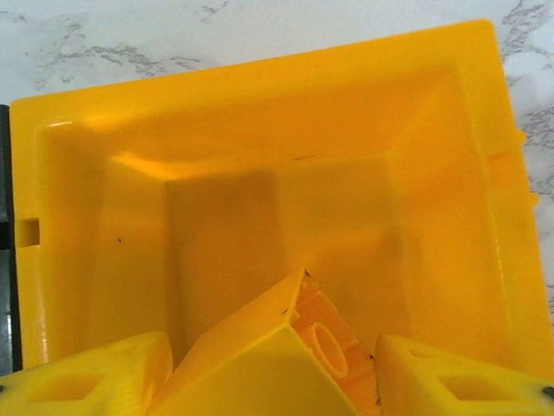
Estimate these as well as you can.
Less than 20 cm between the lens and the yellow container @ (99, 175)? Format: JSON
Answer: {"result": true}
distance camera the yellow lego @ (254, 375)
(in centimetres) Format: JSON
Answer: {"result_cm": 7.0}
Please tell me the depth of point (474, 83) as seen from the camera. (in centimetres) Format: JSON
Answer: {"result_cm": 8.1}
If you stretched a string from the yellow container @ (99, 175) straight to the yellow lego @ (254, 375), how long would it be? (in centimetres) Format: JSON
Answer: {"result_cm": 7.7}
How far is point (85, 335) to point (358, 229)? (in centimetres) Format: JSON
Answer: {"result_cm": 10.7}
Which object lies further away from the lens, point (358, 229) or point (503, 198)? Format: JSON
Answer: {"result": "point (358, 229)"}
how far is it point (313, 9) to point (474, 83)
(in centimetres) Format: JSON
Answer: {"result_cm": 11.2}
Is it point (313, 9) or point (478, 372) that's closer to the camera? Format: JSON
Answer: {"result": "point (478, 372)"}
